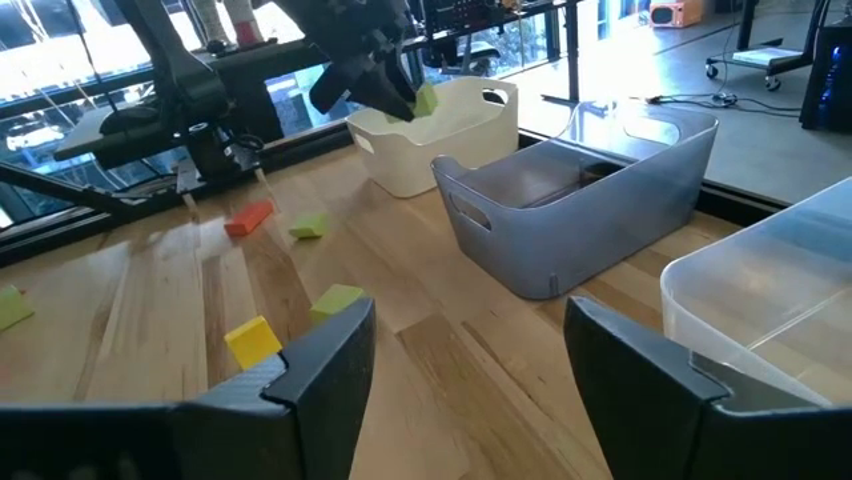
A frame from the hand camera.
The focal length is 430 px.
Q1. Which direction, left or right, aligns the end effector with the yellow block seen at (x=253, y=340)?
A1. left

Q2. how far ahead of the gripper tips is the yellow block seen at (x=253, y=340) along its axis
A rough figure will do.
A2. about 17 centimetres

